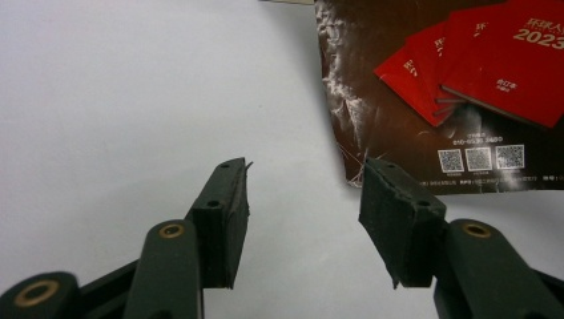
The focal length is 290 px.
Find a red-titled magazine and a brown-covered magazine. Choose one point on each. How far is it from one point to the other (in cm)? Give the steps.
Red-titled magazine: at (397, 71), depth ≈ 20.2 cm
Brown-covered magazine: at (484, 153), depth ≈ 18.6 cm
Difference in the image plane ≈ 7.7 cm
Depth difference = 20.2 - 18.6 = 1.6 cm
Distance = sqrt(difference in the image plane^2 + depth difference^2) = sqrt(7.7^2 + 1.6^2) = 7.9 cm
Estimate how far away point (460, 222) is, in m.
0.069
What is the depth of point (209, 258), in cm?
7.3
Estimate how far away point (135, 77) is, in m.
0.174
